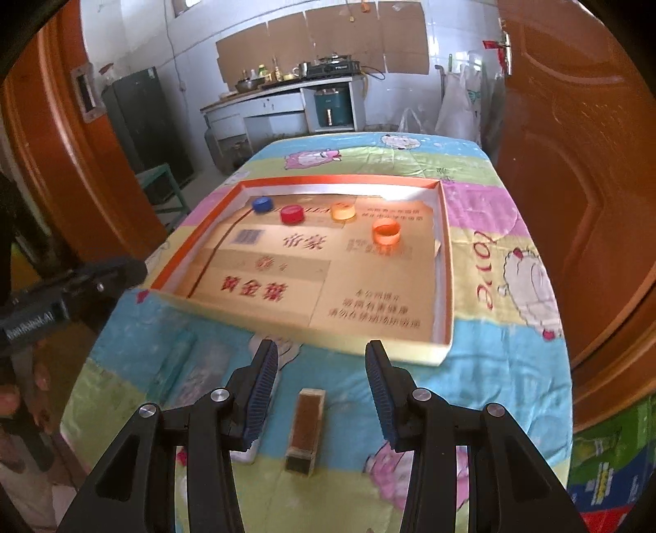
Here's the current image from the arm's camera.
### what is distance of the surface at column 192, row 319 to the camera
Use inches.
About 9.4in.

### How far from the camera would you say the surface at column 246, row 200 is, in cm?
Estimated at 38.3cm.

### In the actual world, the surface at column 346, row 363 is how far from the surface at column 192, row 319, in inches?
Close to 6.5in.

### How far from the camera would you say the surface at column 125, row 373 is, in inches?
Close to 7.9in.

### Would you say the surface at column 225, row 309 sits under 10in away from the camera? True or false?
True.

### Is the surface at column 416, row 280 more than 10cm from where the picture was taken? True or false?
True.

